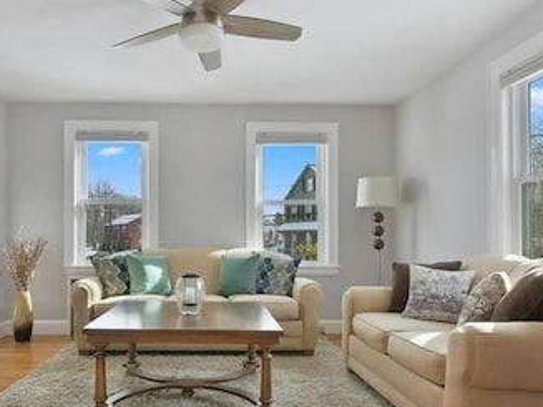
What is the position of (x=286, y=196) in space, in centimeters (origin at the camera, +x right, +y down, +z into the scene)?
(13, -5, 510)

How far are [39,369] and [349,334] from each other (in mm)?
2279

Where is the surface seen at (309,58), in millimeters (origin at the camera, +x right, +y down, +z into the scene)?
(265, -1112, 3860)

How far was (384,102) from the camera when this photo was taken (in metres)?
5.21

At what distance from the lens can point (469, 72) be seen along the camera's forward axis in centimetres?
398

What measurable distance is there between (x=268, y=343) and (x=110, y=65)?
268 centimetres

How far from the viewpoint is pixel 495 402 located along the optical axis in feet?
6.53

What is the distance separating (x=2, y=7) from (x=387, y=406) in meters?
3.32

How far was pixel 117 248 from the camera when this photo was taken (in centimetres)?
475

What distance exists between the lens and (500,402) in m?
1.99

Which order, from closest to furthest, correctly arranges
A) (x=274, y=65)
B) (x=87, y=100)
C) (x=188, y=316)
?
(x=188, y=316) < (x=274, y=65) < (x=87, y=100)

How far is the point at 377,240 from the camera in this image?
4.87 m

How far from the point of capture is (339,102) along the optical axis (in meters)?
5.13

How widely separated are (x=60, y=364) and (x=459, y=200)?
3.43m

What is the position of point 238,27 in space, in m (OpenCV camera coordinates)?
(-0.20, -0.93, 2.61)

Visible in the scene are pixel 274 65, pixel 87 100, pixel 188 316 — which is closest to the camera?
pixel 188 316

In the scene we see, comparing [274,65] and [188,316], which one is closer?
[188,316]

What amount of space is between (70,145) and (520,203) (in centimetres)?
401

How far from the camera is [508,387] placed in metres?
1.98

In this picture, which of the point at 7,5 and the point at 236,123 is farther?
the point at 236,123

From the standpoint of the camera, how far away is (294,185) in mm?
5132

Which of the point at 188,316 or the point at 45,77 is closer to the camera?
the point at 188,316

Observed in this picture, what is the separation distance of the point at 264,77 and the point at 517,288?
8.78 ft
